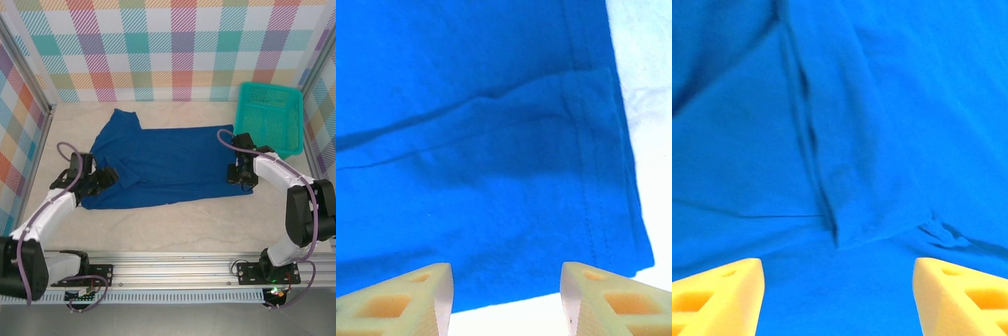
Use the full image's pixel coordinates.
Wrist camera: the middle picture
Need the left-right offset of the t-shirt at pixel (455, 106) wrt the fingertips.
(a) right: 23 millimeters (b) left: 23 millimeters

b

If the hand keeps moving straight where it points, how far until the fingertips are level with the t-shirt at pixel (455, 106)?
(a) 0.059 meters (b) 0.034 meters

a

